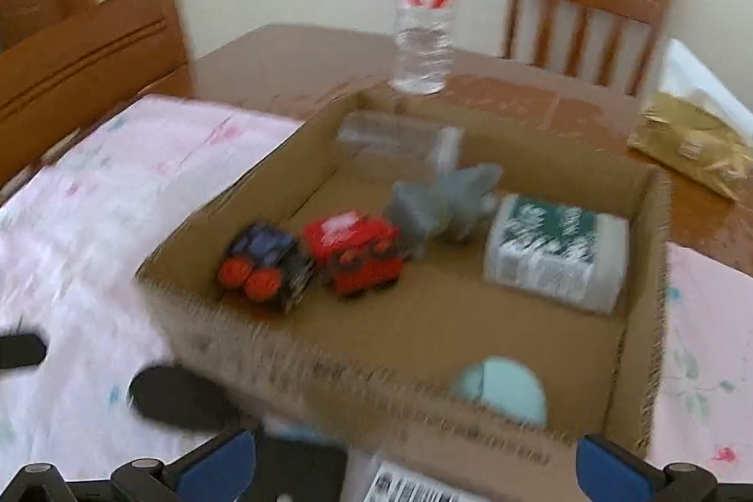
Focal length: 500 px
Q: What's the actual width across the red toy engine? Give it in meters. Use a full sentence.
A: To grasp the red toy engine, the gripper must open about 0.05 meters.
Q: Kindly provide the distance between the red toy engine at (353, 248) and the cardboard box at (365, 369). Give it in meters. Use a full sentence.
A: Measured in 3D, the distance from the red toy engine at (353, 248) to the cardboard box at (365, 369) is 0.11 meters.
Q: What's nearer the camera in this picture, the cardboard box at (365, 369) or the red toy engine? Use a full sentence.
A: Checking the cardboard box at (365, 369) against the red toy engine, the one with less depth is the cardboard box.
